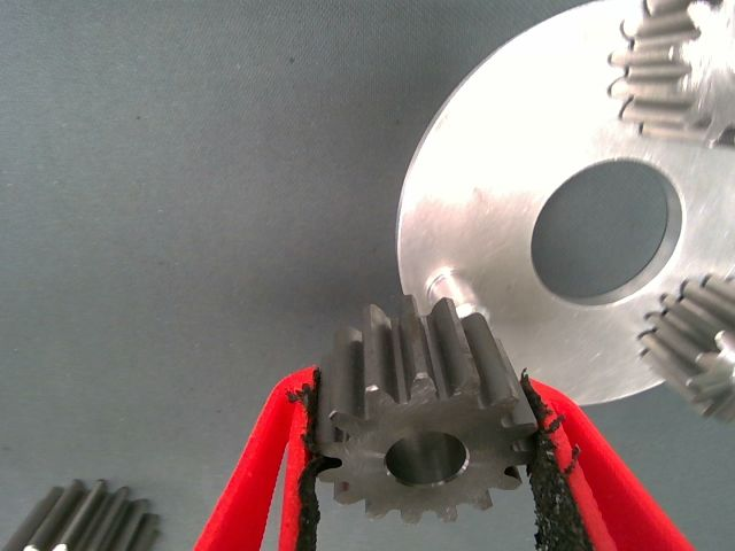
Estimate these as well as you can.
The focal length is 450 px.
* **the smaller gear at <425, 425> range from camera:** 7.7 centimetres
* **sensor-to-bare peg at <442, 282> distance:** 15.1 centimetres
* **the surface at <473, 309> depth value:** 14.5 centimetres
* **distance between the bare peg at <442, 282> and the smaller gear at <425, 425>:** 7.9 centimetres
* **the surface at <410, 192>-the surface at <211, 363> closer to camera:** the surface at <410, 192>
* **the surface at <541, 153> depth:** 13.8 centimetres
